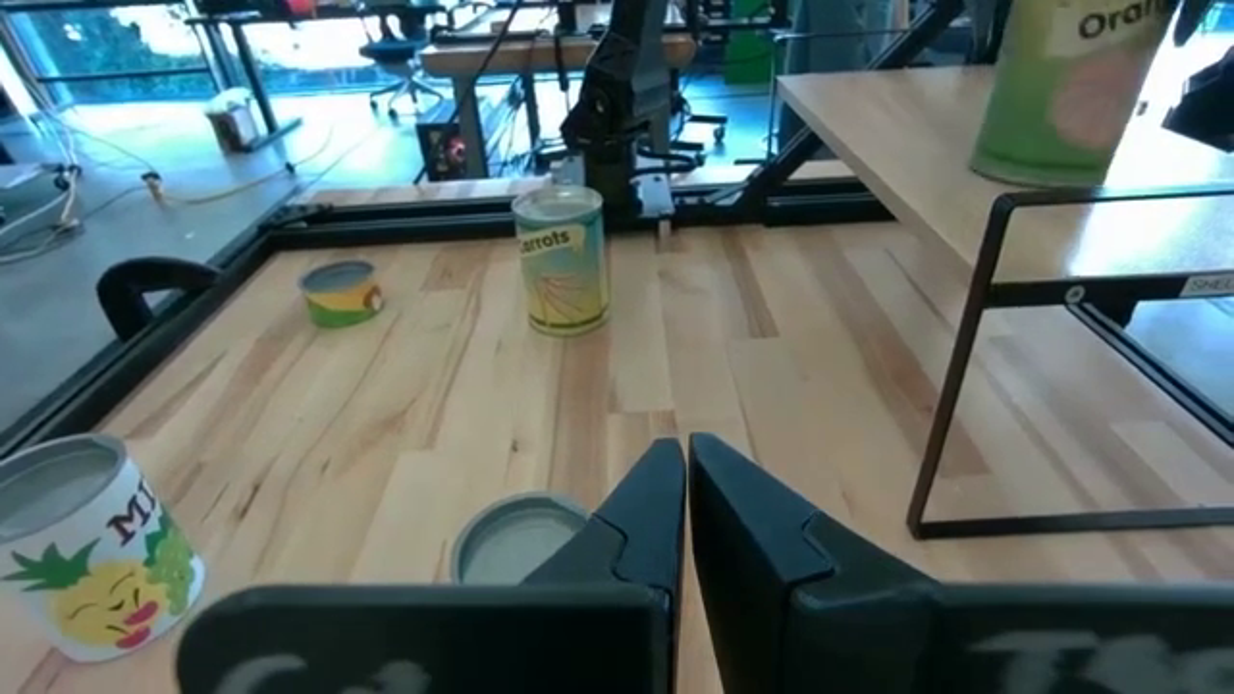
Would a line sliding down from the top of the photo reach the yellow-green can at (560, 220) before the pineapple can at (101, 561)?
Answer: yes
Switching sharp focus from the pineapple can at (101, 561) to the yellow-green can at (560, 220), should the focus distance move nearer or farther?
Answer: farther
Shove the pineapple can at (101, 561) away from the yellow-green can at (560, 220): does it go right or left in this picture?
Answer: left
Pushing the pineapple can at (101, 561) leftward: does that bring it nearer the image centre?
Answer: no
